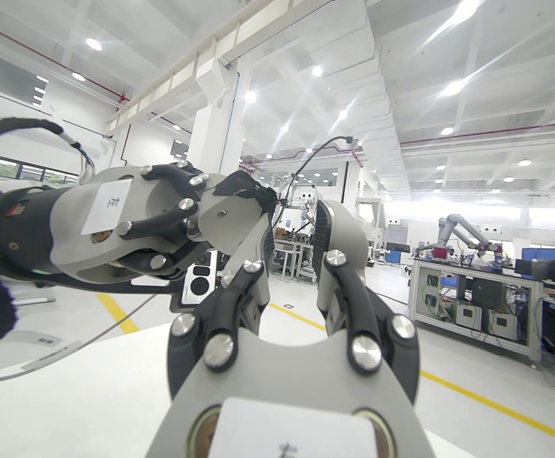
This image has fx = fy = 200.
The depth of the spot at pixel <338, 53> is 3129 mm.
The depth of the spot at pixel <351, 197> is 6546 mm.
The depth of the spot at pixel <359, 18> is 2652 mm.
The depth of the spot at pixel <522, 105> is 3577 mm.
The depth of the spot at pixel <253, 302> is 83 mm.
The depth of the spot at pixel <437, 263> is 2853 mm.
